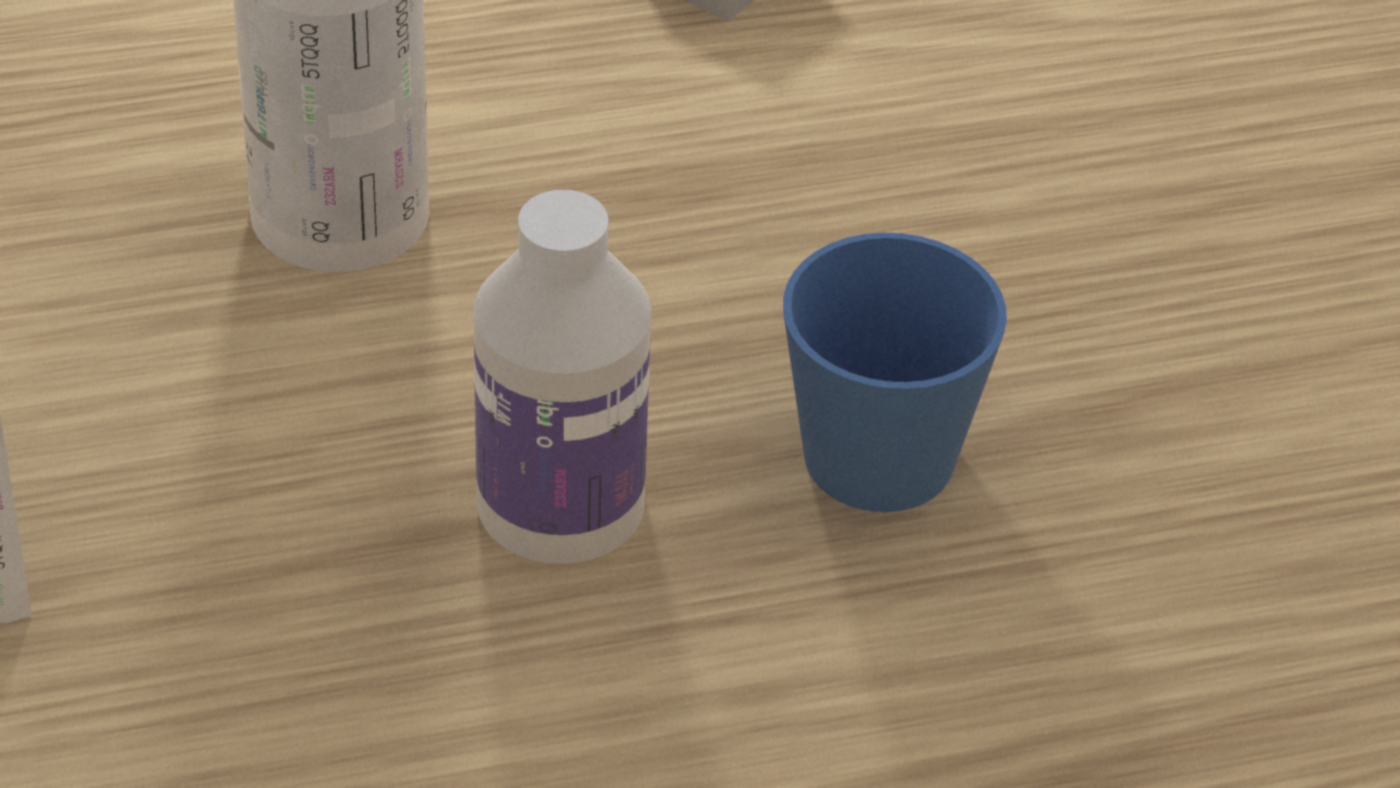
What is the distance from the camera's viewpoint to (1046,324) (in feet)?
4.315

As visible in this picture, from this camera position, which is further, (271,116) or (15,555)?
(271,116)

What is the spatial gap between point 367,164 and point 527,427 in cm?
16.3

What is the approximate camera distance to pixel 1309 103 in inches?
55.63

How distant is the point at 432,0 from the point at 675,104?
0.120m

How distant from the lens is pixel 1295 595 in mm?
1222

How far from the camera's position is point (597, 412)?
116.9cm

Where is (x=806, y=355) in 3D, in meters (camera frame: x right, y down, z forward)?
(0.037, -0.013, 1.192)

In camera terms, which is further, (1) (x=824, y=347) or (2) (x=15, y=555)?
(1) (x=824, y=347)

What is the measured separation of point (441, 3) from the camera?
4.721ft

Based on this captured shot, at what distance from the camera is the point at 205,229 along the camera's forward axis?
1336mm

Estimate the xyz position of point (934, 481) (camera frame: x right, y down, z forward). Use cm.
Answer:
(8.5, 3.2, 123.8)

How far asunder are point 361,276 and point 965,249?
23.6 centimetres

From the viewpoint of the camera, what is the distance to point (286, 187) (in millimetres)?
1296

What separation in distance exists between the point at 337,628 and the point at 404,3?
0.231 metres

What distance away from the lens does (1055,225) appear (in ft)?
4.446

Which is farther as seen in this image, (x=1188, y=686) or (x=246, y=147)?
(x=246, y=147)

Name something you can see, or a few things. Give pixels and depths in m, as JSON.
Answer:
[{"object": "bottle", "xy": [561, 387], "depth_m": 1.157}]
